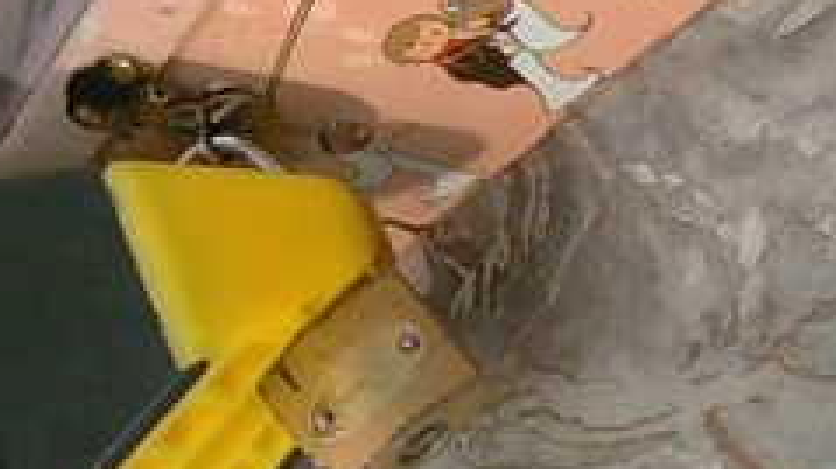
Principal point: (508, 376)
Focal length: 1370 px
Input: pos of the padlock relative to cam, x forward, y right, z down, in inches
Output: (8.5, -0.8, 0.1)
